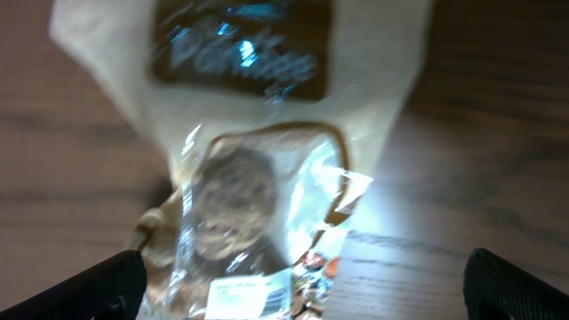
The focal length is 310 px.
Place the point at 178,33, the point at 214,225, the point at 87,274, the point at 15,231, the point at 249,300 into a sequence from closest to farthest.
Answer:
the point at 87,274 < the point at 178,33 < the point at 214,225 < the point at 249,300 < the point at 15,231

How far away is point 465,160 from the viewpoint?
154 millimetres

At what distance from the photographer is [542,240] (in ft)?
0.530

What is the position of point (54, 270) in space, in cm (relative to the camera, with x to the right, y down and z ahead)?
(-16.5, 7.9, 22.2)

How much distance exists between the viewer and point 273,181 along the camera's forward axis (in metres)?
0.155

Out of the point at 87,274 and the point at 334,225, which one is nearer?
the point at 87,274

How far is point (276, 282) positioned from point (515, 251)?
5.25 inches

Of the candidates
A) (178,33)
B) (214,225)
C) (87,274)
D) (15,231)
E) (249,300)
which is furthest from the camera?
(15,231)

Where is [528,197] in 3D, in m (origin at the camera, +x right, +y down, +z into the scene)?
(0.127, 0.019, 0.155)

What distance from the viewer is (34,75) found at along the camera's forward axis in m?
0.175

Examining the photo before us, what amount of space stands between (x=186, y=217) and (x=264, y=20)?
88 mm

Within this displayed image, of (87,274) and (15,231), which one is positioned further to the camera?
(15,231)

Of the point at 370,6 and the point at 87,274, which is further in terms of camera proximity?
the point at 370,6

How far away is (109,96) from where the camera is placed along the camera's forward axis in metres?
0.172

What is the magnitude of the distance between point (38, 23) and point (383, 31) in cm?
17.8

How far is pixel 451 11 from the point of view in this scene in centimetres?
13.4

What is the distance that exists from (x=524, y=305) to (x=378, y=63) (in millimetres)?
101

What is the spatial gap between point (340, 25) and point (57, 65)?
15.5cm

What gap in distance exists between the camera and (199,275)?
15.4 cm

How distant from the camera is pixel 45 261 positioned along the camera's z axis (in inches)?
8.66

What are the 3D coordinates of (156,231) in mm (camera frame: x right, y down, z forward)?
(-67, 38, 163)

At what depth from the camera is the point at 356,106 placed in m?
0.138

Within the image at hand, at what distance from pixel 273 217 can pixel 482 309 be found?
0.330 feet
